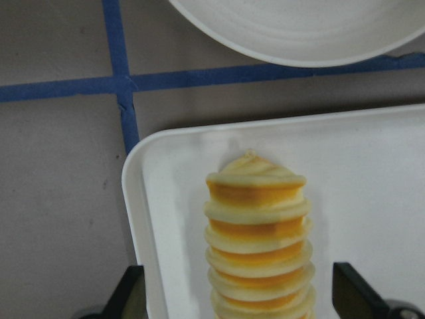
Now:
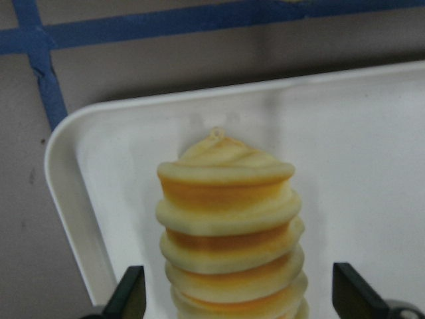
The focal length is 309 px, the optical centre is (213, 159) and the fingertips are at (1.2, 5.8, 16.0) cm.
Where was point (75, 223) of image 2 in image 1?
[136, 220]
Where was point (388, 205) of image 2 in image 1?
[376, 212]
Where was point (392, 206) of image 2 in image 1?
[379, 213]
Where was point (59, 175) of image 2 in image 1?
[130, 182]
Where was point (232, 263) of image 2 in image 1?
[261, 245]
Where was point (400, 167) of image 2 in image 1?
[383, 183]
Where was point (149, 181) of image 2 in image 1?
[194, 189]
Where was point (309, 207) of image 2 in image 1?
[315, 211]
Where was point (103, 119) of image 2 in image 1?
[166, 142]
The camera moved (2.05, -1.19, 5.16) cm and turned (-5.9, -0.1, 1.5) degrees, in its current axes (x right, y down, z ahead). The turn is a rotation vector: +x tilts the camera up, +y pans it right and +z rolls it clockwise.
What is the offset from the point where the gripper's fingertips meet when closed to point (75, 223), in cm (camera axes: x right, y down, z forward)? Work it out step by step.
Match in image 1: (136, 220)
Lens distortion: small
With the camera's turn undone = (136, 220) rotated by (5.9, 0.1, -1.5) degrees = (139, 189)
Shift in x = 139 - 75 = 64 px
Pixels from centre = 139 - 213 = -74 px
Depth = (focal length * move right - pixels from centre * move ahead) / shift = (309 * 2.05 - (-74) * 5.16) / 64 = (633.45 - (-381.84)) / 64 = 1015.29 / 64 = 15.9 cm
Right of the camera = (x - centre x) * depth / focal length = (75 - 213) * 15.9 / 309 = -7.1 cm
Down from the camera = (y - centre y) * depth / focal length = (223 - 159) * 15.9 / 309 = 3.3 cm
Offset = (right, down, depth) - fingertips = (-7.1, 3.3, 15.9) - (1.2, 5.8, 16.0) = (-8.3, -2.5, -0.1) cm
Between the fingers? no
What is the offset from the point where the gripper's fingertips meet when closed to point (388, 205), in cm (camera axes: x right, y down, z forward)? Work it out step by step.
Match in image 1: (376, 212)
Lens distortion: small
With the camera's turn undone = (376, 212) rotated by (5.9, 0.1, -1.5) degrees = (376, 176)
Shift in y = 176 - 205 = -29 px
Pixels from centre = 176 - 159 = 17 px
Depth = (focal length * move down - pixels from centre * move ahead) / shift = (309 * (-1.19) - 17 * 5.16) / (-29) = (-367.71 - 87.72) / (-29) = -455.43 / (-29) = 15.7 cm
Right of the camera = (x - centre x) * depth / focal length = (388 - 213) * 15.7 / 309 = 8.9 cm
Down from the camera = (y - centre y) * depth / focal length = (205 - 159) * 15.7 / 309 = 2.3 cm
Offset = (right, down, depth) - fingertips = (8.9, 2.3, 15.7) - (1.2, 5.8, 16.0) = (7.7, -3.5, -0.3) cm
Between the fingers? no
